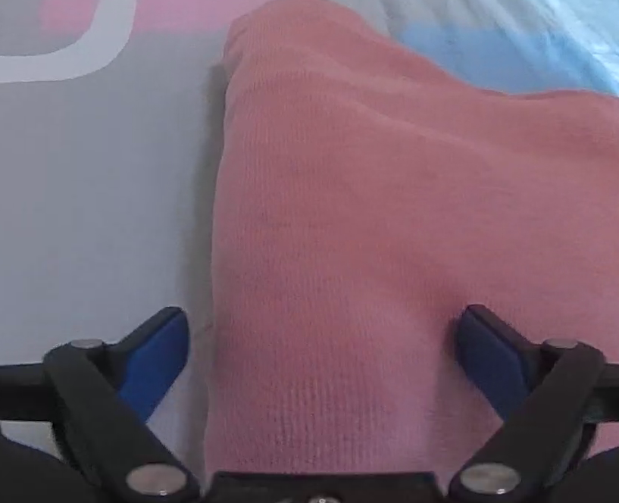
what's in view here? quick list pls folded pink fabric, patterned sheet, gripper fingers
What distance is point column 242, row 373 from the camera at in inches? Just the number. 5.4
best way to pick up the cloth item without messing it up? Pinch through all the folded layers at an edge and lift slowly so it doesn't unfold.
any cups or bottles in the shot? no
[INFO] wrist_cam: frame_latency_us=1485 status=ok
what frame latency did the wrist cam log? 1485 us
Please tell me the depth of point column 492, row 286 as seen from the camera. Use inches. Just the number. 6.5
